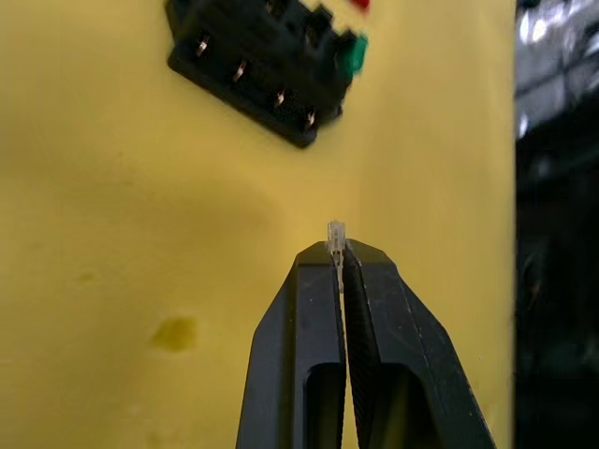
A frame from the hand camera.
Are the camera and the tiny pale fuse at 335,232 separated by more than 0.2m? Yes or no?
No
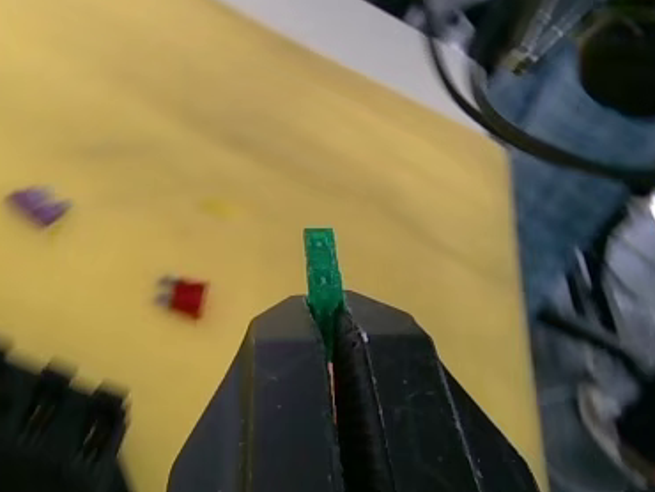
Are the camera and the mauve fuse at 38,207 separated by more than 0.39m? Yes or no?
No
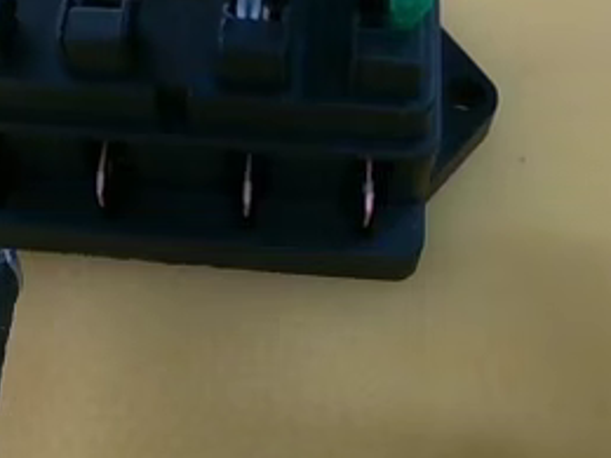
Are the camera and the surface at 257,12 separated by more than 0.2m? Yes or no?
No
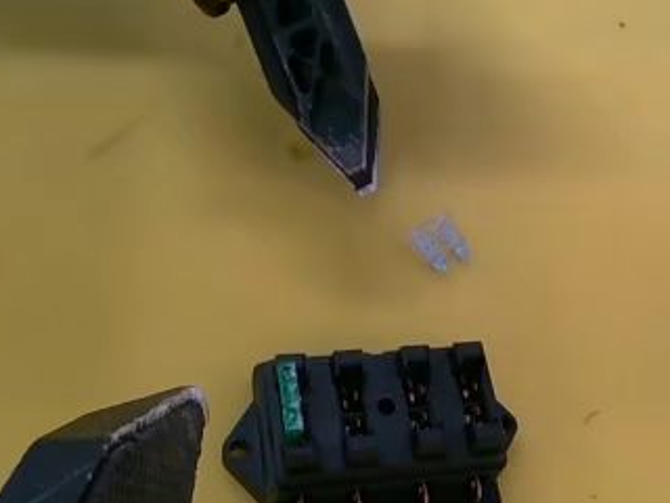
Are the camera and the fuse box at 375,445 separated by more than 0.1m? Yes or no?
Yes
